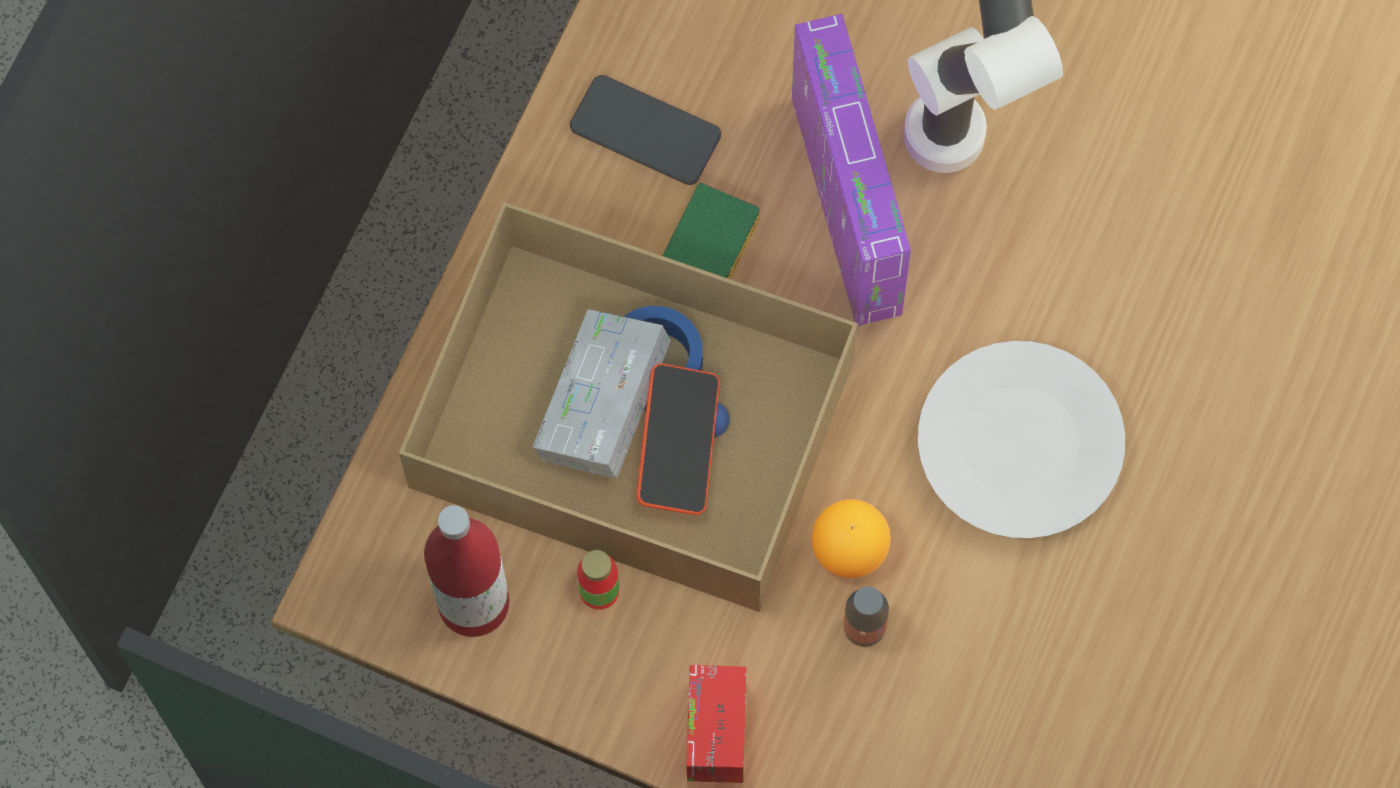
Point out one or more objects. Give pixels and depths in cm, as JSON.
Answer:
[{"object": "box", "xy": [601, 393], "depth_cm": 380.0}, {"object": "bottle", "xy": [598, 580], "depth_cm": 374.3}]

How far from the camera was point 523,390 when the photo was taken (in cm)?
390.3

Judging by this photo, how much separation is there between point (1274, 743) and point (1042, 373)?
1.533ft

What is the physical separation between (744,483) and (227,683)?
75.5 centimetres

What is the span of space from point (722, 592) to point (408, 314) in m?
1.076

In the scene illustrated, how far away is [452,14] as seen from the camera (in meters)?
4.824

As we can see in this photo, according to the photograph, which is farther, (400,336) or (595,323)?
(400,336)

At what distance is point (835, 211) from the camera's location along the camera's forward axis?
3.864 meters

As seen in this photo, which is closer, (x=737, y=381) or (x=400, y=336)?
(x=737, y=381)

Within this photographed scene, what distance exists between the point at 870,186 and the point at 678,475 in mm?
363

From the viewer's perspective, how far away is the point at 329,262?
4724 mm

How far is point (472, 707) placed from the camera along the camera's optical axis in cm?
379.3

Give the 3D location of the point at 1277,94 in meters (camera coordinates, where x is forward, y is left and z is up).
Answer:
(4.012, -0.641, 0.333)

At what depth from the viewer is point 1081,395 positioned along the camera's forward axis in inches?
153.08

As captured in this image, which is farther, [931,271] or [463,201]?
[463,201]

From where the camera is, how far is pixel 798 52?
385.4cm

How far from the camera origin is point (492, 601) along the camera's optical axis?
146.67 inches

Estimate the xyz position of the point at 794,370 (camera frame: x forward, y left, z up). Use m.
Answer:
(3.908, -0.102, 0.025)
